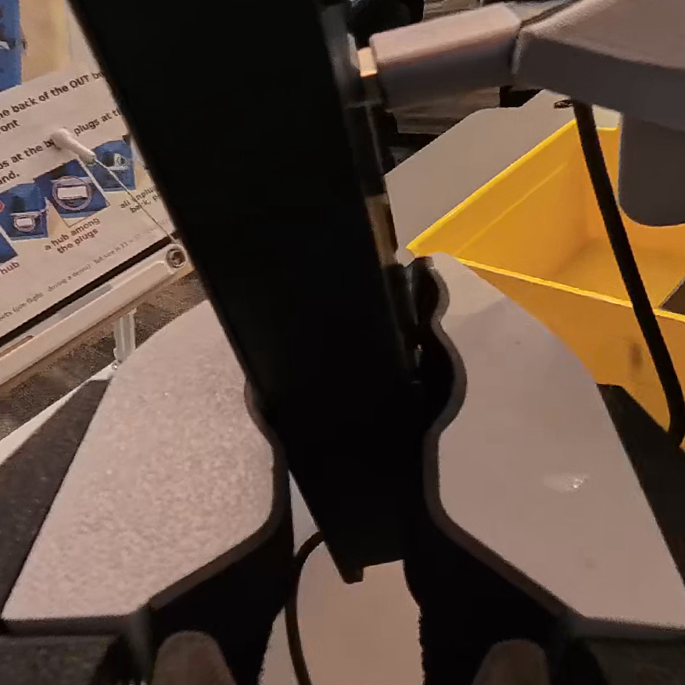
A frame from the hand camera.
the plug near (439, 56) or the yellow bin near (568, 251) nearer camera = The plug
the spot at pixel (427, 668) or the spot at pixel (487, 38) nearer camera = The spot at pixel (487, 38)
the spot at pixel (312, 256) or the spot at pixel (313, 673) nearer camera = The spot at pixel (312, 256)
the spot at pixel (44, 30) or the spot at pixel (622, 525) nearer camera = The spot at pixel (622, 525)
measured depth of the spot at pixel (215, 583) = 6.8 cm
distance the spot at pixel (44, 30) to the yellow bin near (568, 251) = 39.4 cm
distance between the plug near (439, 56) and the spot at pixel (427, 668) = 26.9 cm
